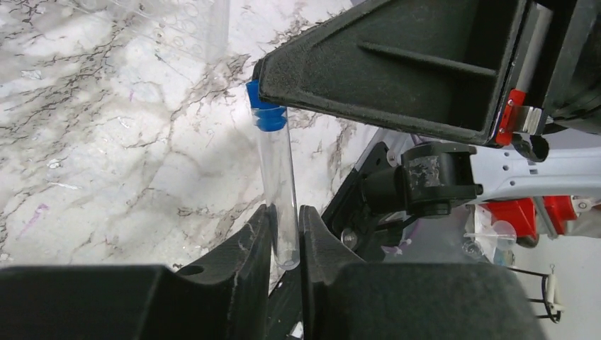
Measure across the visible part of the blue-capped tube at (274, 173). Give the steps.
Actual size ≈ 1.2 cm
Opposite edges: (262, 176), (292, 171)
Apparent size = √((292 - 262)² + (176 - 171)²) = 30 px
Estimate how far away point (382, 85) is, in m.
0.108
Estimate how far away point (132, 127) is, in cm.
26.3
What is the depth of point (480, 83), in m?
0.108
